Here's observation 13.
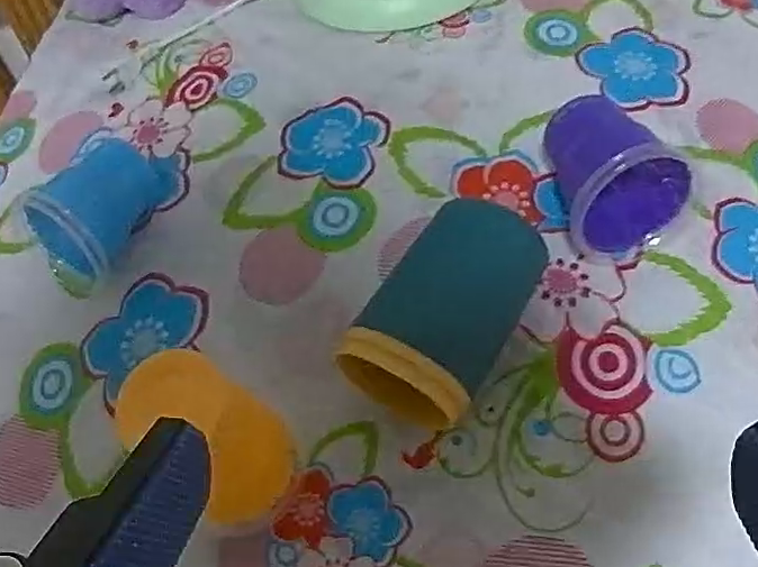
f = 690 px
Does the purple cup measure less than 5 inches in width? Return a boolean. true
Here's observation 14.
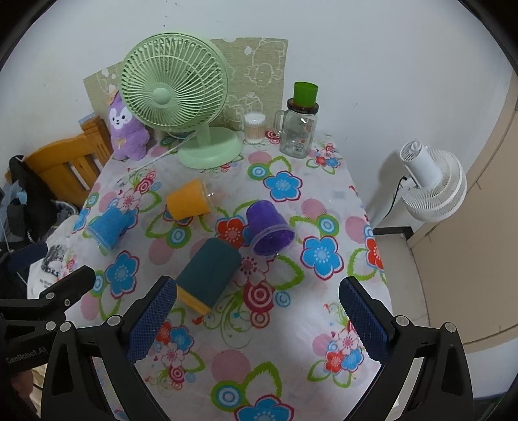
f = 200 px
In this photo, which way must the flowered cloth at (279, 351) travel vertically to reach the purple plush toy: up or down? up
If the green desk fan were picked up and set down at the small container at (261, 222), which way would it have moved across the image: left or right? right
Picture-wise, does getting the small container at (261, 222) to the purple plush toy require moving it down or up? up
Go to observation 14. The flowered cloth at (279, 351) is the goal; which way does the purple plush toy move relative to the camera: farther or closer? closer
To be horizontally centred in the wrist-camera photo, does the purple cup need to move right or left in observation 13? left
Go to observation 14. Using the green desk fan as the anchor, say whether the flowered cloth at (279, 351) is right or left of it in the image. right
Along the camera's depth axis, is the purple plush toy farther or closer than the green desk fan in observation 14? farther
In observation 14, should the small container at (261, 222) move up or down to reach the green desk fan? up
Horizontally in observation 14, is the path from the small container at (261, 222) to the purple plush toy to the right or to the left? left
